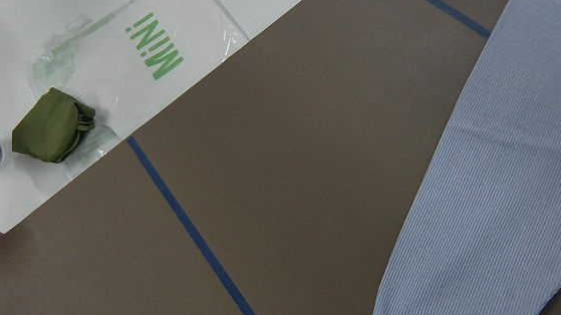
Suppose the robot wants the striped cloth @ (x=510, y=213) dead centre in its view. Should it rotate the camera right or left?
A) right
B) left
=> A) right
Poking the green pouch so it moves toward the image's vertical centre line: right or left side?
A) left
B) right
=> A) left
Which side of the image is free of the green pouch, left or right?
A) right
B) left
=> A) right
